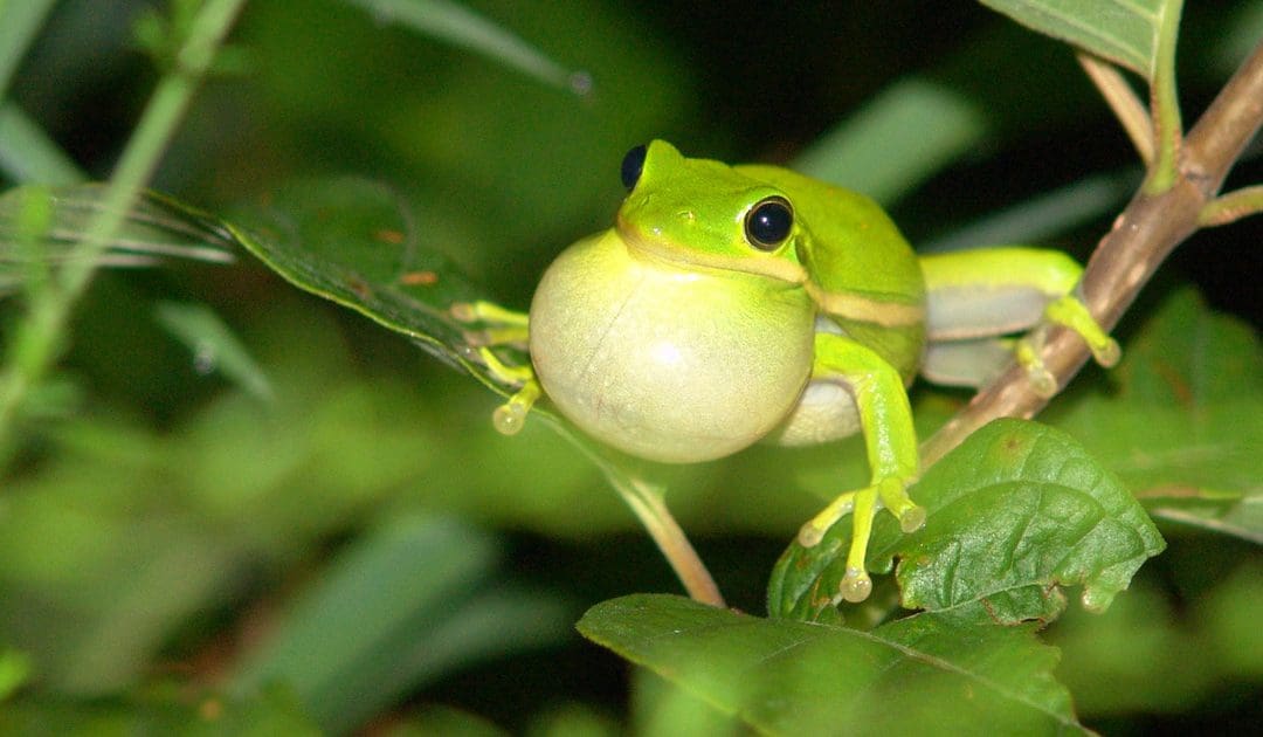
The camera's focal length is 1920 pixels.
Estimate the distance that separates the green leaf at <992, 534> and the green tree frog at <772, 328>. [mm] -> 25 mm
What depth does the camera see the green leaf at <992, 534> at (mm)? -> 143 mm
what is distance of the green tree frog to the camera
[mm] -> 155 mm
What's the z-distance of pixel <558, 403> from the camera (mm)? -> 155 mm
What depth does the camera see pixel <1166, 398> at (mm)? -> 195 mm
